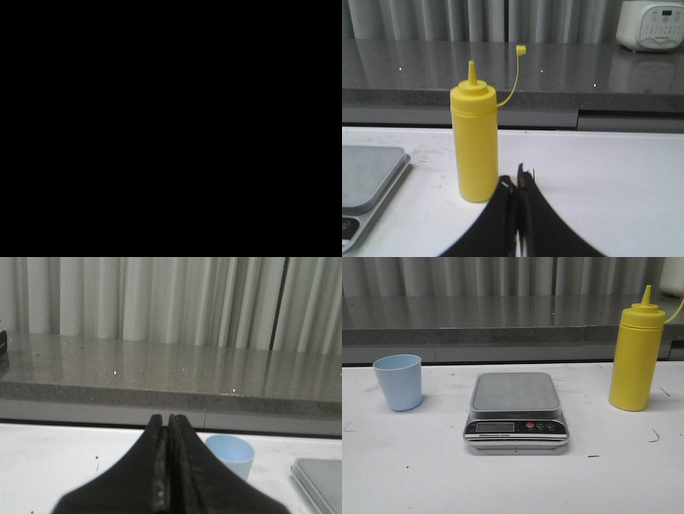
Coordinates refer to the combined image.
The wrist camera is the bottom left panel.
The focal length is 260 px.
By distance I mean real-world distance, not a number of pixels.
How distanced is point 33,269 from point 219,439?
102.4 cm

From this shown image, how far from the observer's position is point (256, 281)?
114.2cm

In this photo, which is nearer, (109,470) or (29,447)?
(109,470)

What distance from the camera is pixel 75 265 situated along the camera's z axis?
1061 mm

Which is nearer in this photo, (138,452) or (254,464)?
(138,452)

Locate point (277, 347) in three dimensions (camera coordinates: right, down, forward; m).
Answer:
(0.486, -0.119, 1.213)

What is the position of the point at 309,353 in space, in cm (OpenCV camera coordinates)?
(63.0, -9.0, 120.0)

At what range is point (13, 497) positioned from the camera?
0.375 metres

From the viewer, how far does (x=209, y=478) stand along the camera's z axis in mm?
71

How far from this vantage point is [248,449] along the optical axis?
1.337 feet

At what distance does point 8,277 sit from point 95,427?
33.14 inches

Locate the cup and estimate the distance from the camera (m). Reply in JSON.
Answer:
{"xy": [231, 455], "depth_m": 0.429}

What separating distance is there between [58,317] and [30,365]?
523 millimetres

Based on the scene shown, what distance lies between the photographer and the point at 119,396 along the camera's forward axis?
579 mm

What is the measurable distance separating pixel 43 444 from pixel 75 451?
6.9 cm

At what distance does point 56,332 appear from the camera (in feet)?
3.820

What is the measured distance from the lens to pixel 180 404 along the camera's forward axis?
58.8 centimetres

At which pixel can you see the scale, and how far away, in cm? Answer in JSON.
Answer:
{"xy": [319, 476], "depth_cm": 41.8}

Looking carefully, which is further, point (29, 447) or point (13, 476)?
point (29, 447)
